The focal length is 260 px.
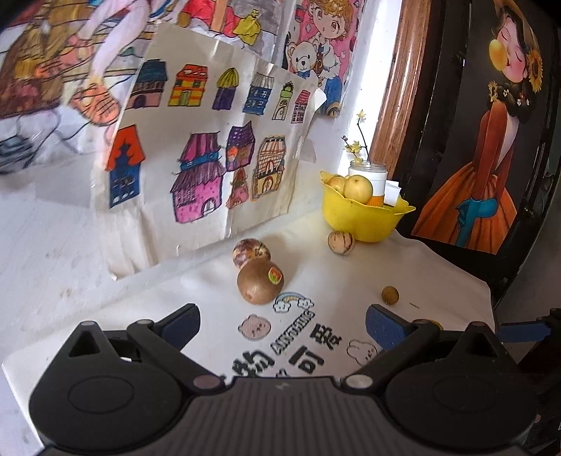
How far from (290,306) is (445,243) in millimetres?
876

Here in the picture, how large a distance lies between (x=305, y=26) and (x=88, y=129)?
354mm

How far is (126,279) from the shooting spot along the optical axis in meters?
0.271

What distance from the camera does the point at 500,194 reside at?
2.645 feet

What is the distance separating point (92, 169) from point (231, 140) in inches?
6.97

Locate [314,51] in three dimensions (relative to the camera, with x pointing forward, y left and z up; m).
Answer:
(0.360, -0.054, 0.332)

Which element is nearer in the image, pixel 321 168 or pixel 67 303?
pixel 67 303

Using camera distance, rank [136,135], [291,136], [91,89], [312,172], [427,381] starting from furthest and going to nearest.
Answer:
[312,172]
[291,136]
[136,135]
[91,89]
[427,381]

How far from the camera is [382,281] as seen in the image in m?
0.430

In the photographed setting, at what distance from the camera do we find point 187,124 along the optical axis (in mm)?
247

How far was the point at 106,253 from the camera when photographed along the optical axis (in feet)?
0.725

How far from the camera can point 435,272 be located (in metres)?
0.495

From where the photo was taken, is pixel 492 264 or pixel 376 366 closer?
pixel 376 366

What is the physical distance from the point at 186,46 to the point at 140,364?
25.9 cm

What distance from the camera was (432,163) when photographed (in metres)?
0.746

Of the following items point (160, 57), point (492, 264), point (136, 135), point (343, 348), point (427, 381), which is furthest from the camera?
point (492, 264)

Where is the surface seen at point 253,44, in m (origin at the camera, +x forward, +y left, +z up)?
(0.257, 0.037, 0.251)

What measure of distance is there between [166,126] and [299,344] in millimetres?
279

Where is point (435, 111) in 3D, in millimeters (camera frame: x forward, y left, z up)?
(653, -491, 426)

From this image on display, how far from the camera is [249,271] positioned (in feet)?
1.021

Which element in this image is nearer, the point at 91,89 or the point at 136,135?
the point at 91,89

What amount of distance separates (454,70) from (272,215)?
2.593 ft

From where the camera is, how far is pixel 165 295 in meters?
0.296
